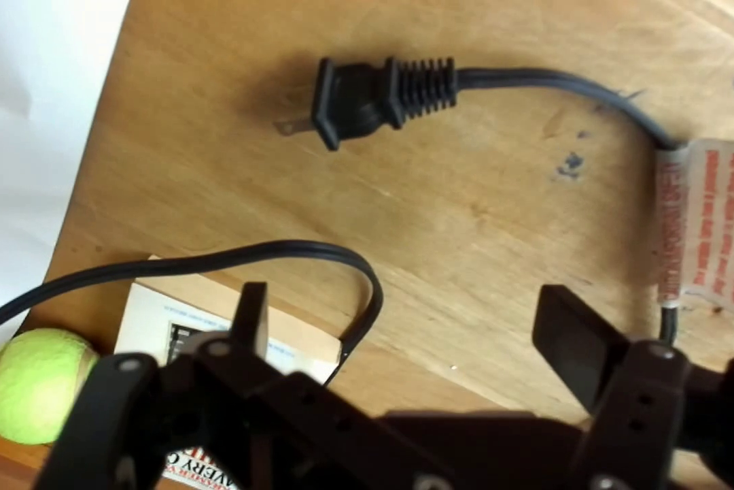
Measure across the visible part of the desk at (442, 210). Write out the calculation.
Real size ≈ 24.3 cm
Edges: (68, 210), (652, 210)
Size in the image = 652 - 68 = 584 px
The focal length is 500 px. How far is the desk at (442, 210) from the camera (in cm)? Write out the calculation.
Distance = focal length · real size / size in the image = 500 · 24.3 / 584 = 20.8 cm
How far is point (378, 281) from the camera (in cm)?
22.3
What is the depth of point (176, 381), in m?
0.111
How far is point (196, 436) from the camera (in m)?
0.115
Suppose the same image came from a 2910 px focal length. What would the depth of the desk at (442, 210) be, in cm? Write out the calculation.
Distance = focal length · real size / size in the image = 2910 · 24.3 / 584 = 121.1 cm
